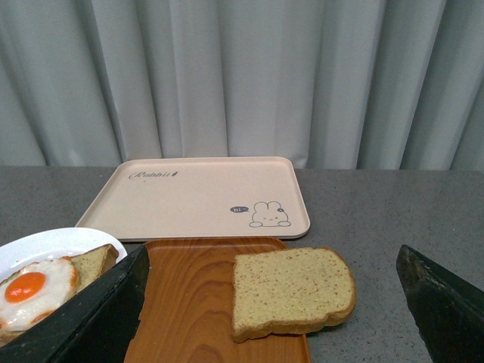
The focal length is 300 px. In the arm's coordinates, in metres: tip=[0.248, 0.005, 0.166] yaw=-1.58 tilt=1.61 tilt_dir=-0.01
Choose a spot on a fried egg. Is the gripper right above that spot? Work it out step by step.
Fried egg: at (31, 288)
Spot straight below the gripper: below the picture
Offset right in the picture: about -0.245 m
Offset up in the picture: about 0.156 m
Picture right, in the arm's axes = (cos(yaw), sin(yaw)) = (cos(-1.58), sin(-1.58)) = (-0.009, -1.000)
Picture up, in the arm's axes = (-sin(yaw), cos(yaw)) = (1.000, -0.009)
Move = offset right * picture right + offset up * picture up = -0.245 * (-0.009, -1.000) + 0.156 * (1.000, -0.009) = (0.158, 0.244) m
New position = tip + move = (0.248, 0.005) + (0.158, 0.244) = (0.406, 0.249) m
Distance to move = sqrt(0.158^2 + 0.244^2) = 0.291 m
Lined up (within 0.02 m)? 0.291 >= 0.02, so no
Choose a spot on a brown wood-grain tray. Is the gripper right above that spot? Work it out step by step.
Brown wood-grain tray: at (189, 302)
Spot straight below the gripper: below the picture
Offset right in the picture: about -0.081 m
Offset up in the picture: about 0.177 m
Picture right, in the arm's axes = (cos(yaw), sin(yaw)) = (cos(-1.58), sin(-1.58)) = (-0.009, -1.000)
Picture up, in the arm's axes = (-sin(yaw), cos(yaw)) = (1.000, -0.009)
Move = offset right * picture right + offset up * picture up = -0.081 * (-0.009, -1.000) + 0.177 * (1.000, -0.009) = (0.178, 0.079) m
New position = tip + move = (0.248, 0.005) + (0.178, 0.079) = (0.426, 0.084) m
Distance to move = sqrt(0.178^2 + 0.079^2) = 0.195 m
Lined up (within 0.02 m)? 0.195 >= 0.02, so no
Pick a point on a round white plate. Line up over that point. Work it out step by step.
Round white plate: at (45, 243)
Spot straight below the gripper: below the picture
Offset right in the picture: about -0.299 m
Offset up in the picture: about 0.260 m
Picture right, in the arm's axes = (cos(yaw), sin(yaw)) = (cos(-1.58), sin(-1.58)) = (-0.009, -1.000)
Picture up, in the arm's axes = (-sin(yaw), cos(yaw)) = (1.000, -0.009)
Move = offset right * picture right + offset up * picture up = -0.299 * (-0.009, -1.000) + 0.260 * (1.000, -0.009) = (0.263, 0.297) m
New position = tip + move = (0.248, 0.005) + (0.263, 0.297) = (0.511, 0.302) m
Distance to move = sqrt(0.263^2 + 0.297^2) = 0.397 m
Already lined up (within 0.02 m)? 0.397 >= 0.02, so no
